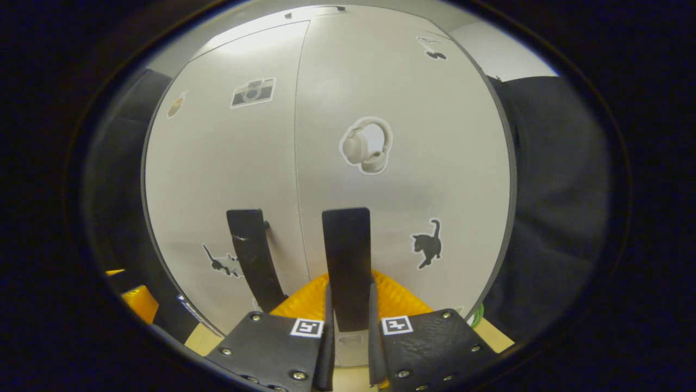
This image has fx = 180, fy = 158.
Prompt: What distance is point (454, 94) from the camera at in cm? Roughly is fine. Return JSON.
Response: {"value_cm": 14}

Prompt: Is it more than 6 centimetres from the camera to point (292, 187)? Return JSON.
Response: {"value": true}

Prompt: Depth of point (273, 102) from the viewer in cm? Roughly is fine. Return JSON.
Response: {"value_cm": 13}

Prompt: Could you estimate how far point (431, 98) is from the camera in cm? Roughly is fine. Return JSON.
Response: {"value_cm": 14}

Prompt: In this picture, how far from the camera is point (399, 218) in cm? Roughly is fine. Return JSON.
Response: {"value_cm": 16}

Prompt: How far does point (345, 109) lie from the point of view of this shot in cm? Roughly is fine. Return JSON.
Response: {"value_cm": 14}

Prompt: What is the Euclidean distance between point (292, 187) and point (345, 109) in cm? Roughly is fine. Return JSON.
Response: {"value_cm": 9}

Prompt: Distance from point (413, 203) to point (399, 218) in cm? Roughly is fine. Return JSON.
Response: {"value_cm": 2}

